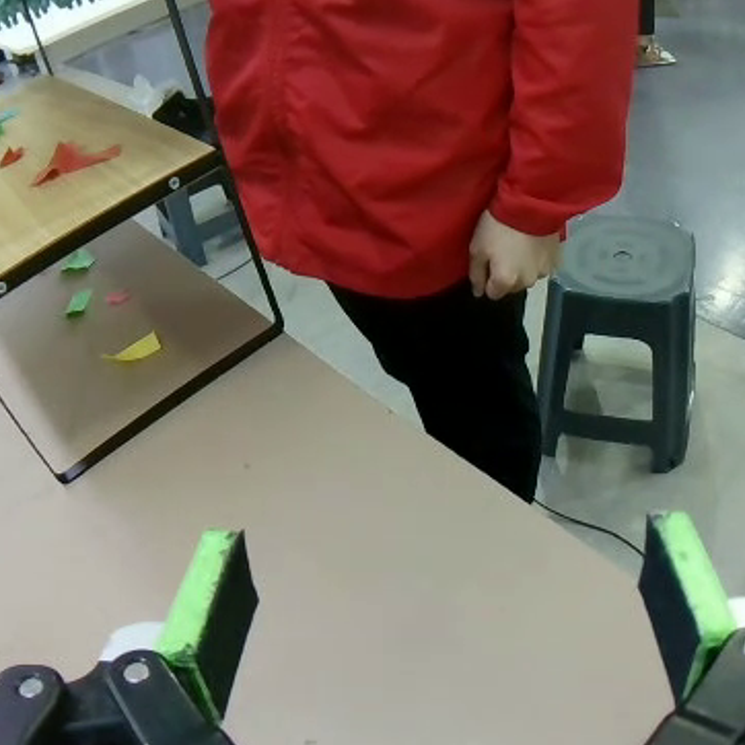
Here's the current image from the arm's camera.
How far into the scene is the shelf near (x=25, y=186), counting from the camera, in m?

about 0.488 m

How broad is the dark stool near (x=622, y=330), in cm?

about 28.2 cm

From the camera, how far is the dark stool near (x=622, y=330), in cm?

about 128.6 cm

